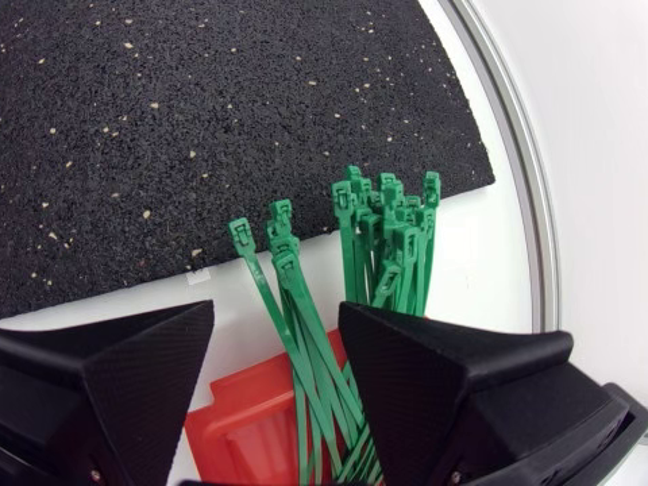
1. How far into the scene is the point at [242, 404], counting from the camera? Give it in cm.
approx. 12.7 cm
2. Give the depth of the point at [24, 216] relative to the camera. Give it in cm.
approx. 12.0 cm
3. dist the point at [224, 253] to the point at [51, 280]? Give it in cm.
approx. 11.3 cm
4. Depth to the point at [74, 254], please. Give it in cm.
approx. 13.7 cm
